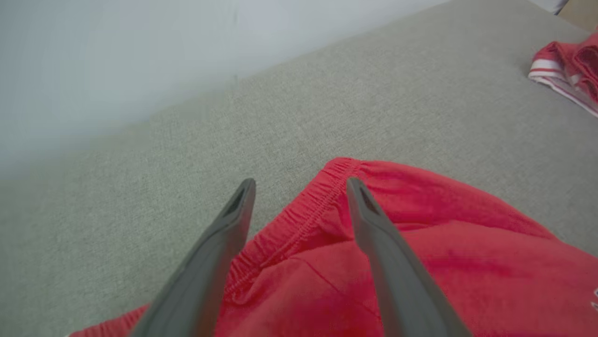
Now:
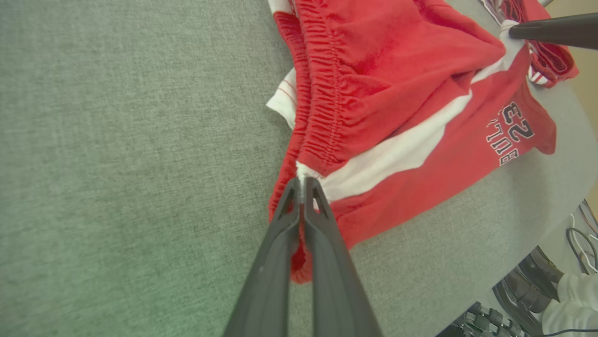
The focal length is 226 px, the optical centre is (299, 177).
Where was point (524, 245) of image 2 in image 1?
out of view
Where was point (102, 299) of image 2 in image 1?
out of view
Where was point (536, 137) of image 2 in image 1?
out of view
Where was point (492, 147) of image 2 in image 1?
out of view
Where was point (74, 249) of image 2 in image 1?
out of view
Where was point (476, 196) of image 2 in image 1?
out of view
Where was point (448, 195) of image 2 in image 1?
out of view
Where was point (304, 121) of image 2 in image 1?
out of view
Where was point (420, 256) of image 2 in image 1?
out of view
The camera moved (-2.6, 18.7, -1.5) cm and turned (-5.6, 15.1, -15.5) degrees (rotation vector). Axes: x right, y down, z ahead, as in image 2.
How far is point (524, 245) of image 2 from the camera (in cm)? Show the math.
Match in image 1: out of view, so can't triangulate
Depth by eye ≈ 19.8 cm
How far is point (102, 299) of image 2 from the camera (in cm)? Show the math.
Match in image 1: out of view, so can't triangulate
Depth by eye ≈ 8.4 cm
